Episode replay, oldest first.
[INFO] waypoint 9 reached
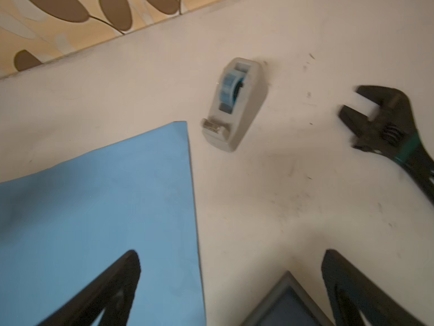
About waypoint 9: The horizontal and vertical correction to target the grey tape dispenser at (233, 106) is 0.005 m to the right and 0.027 m up.
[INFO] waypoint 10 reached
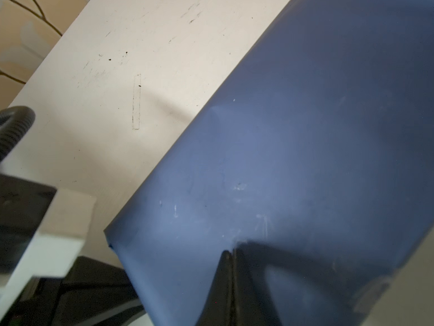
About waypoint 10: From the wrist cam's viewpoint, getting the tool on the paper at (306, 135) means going up.
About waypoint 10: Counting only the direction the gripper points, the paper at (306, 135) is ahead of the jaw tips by 0.031 m.
